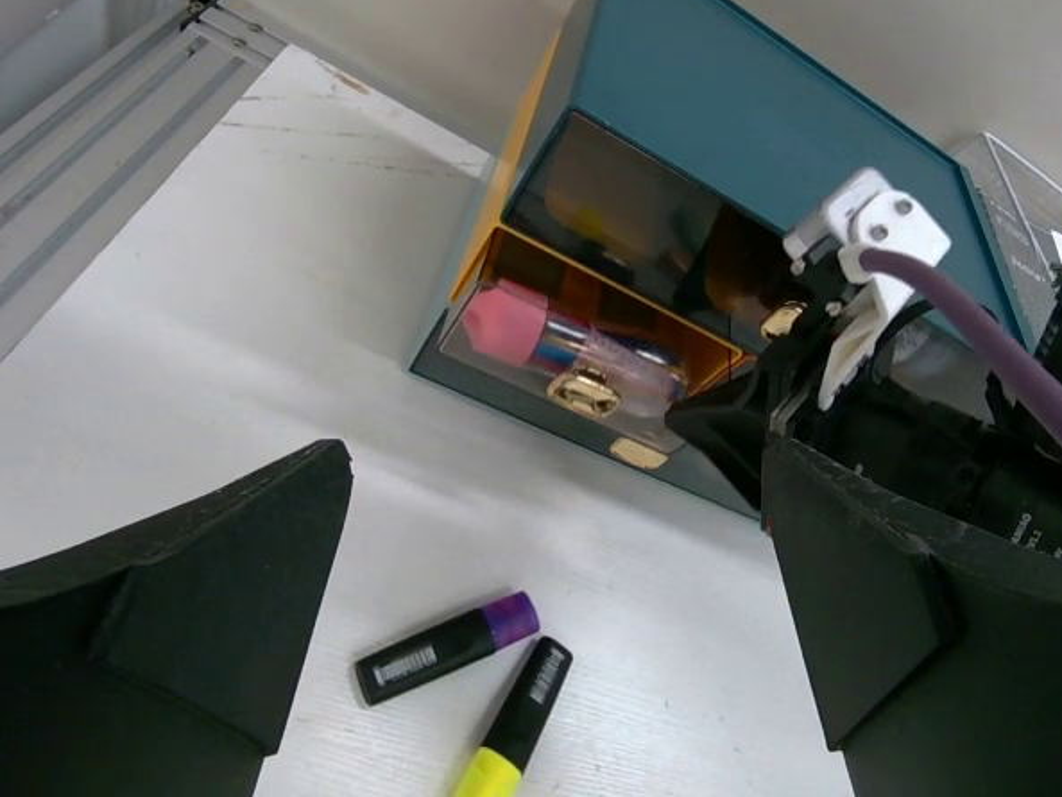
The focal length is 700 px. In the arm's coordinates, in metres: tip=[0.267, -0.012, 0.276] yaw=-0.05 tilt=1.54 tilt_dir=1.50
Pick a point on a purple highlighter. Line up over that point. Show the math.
Purple highlighter: at (448, 645)
Going straight down, the gripper lands at: (297, 707)
Error right in the image ~ 0.069 m
Error up in the image ~ 0.036 m
Image right, in the arm's axes = (cos(yaw), sin(yaw)) = (cos(-0.05), sin(-0.05)) = (0.999, -0.050)
Image up, in the arm's axes = (-sin(yaw), cos(yaw)) = (0.050, 0.999)
Move = error right * image right + error up * image up = 0.069 * (0.999, -0.050) + 0.036 * (0.050, 0.999) = (0.071, 0.033) m
Goal = tip + move = (0.267, -0.012) + (0.071, 0.033) = (0.338, 0.021) m
Length of the move = sqrt(0.071**2 + 0.033**2) = 0.078 m
Lined up to begin with (within 0.02 m)? 0.078 >= 0.02, so no
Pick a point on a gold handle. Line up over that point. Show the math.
Gold handle: at (588, 389)
Going straight down, the gripper lands at: (297, 707)
Error right in the image ~ 0.097 m
Error up in the image ~ 0.147 m
Image right, in the arm's axes = (cos(yaw), sin(yaw)) = (cos(-0.05), sin(-0.05)) = (0.999, -0.050)
Image up, in the arm's axes = (-sin(yaw), cos(yaw)) = (0.050, 0.999)
Move = error right * image right + error up * image up = 0.097 * (0.999, -0.050) + 0.147 * (0.050, 0.999) = (0.104, 0.142) m
Goal = tip + move = (0.267, -0.012) + (0.104, 0.142) = (0.371, 0.130) m
Length of the move = sqrt(0.104**2 + 0.142**2) = 0.176 m
Lined up to begin with (within 0.02 m)? 0.176 >= 0.02, so no
